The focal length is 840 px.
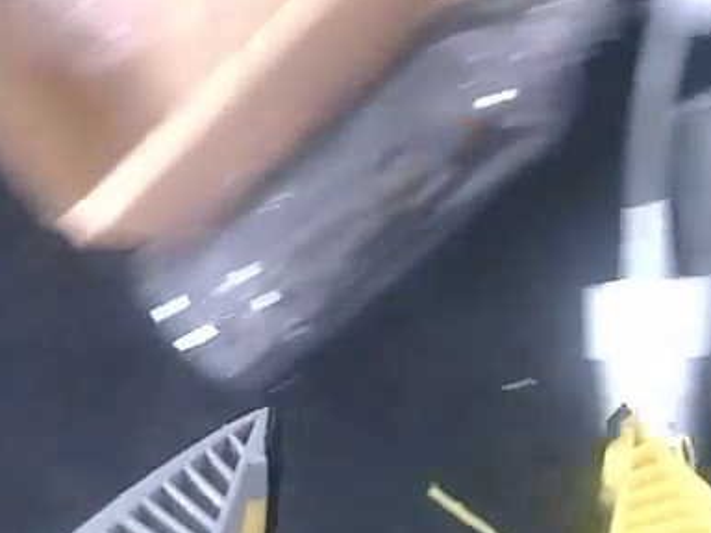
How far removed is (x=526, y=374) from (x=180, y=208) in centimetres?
9.4

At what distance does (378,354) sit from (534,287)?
0.043 m

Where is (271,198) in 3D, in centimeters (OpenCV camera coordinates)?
(-2.2, -1.8, 22.2)

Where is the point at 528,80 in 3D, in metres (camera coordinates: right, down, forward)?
(0.043, -0.046, 0.209)

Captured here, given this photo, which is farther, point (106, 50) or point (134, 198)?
point (106, 50)

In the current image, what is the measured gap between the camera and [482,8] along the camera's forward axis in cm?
20.8

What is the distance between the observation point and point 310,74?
0.602ft

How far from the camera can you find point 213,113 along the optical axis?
164 millimetres

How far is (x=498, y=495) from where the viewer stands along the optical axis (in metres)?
0.212

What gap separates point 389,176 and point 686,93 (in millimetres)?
74

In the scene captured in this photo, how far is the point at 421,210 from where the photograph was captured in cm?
21.7

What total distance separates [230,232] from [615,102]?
0.103m

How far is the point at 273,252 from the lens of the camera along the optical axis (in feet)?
0.728

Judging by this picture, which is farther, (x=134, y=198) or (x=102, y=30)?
(x=102, y=30)

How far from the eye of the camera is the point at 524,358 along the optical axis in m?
0.211

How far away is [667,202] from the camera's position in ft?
0.663

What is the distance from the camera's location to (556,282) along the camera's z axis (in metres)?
0.210

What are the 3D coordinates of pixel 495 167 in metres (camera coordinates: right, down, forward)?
(0.035, -0.025, 0.214)

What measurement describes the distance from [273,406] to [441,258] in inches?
2.37
